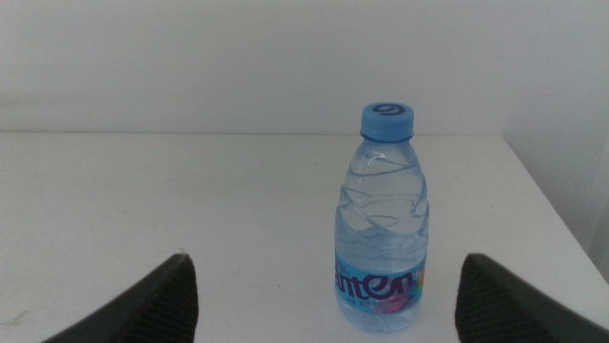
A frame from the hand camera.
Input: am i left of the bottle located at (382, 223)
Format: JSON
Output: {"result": true}
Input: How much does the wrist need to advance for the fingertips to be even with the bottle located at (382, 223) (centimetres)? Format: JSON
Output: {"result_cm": 13.7}
